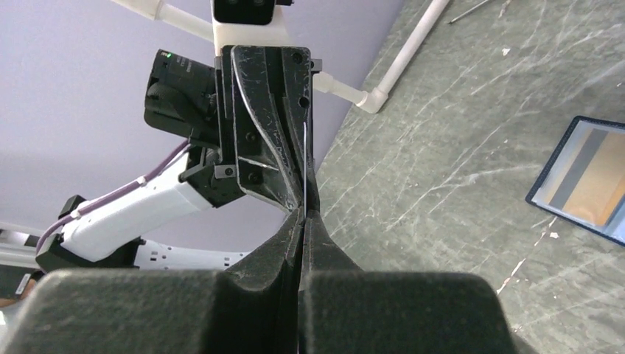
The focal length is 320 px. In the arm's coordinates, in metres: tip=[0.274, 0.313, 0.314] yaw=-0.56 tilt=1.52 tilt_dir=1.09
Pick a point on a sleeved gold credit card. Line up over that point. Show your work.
Sleeved gold credit card: at (578, 189)
Going straight down, the gripper lands at: (595, 303)
Gap right in the image ≈ 0.032 m (measured parallel to the ground, though from here the point appears left of the landing spot)
Gap up in the image ≈ 0.097 m
Image right, in the arm's axes = (cos(yaw), sin(yaw)) = (cos(-0.56), sin(-0.56)) = (0.847, -0.531)
Image up, in the arm's axes = (-sin(yaw), cos(yaw)) = (0.531, 0.847)
Move = gap right · image right + gap up · image up = 0.032 · (0.847, -0.531) + 0.097 · (0.531, 0.847) = (0.079, 0.065) m
Goal = tip + move = (0.274, 0.313) + (0.079, 0.065) = (0.353, 0.378) m
Distance to move = √(0.079² + 0.065²) = 0.102 m
Already lined up (within 0.02 m)? 0.102 ≥ 0.02, so no
